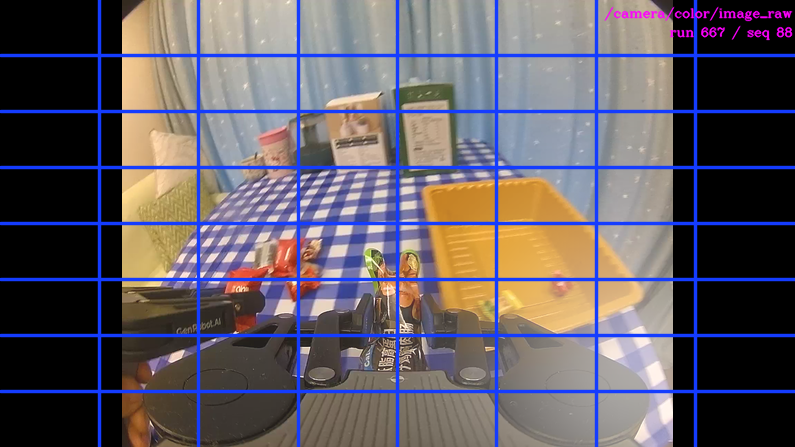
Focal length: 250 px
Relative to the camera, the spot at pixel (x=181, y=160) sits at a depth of 972 millimetres.
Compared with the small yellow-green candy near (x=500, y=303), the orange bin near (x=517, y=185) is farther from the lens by 113 millimetres.
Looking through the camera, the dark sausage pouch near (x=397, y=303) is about 133 millimetres away.
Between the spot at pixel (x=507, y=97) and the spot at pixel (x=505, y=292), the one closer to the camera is the spot at pixel (x=505, y=292).
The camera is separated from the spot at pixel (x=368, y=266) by 165 millimetres.
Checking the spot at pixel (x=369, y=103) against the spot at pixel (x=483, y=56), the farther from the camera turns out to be the spot at pixel (x=483, y=56).
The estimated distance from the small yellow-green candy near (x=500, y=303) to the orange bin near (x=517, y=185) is 210 millimetres.
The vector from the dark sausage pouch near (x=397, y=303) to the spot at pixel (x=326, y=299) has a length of 216 millimetres.
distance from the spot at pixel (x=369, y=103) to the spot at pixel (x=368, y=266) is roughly 509 millimetres
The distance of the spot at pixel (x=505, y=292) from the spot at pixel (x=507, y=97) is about 701 millimetres.
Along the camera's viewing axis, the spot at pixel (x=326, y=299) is 323 millimetres out.
